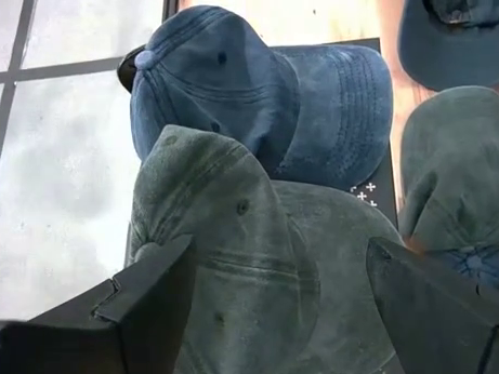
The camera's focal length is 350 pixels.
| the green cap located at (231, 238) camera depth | 201 millimetres |
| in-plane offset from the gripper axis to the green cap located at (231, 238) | left by 24 millimetres, down by 35 millimetres |
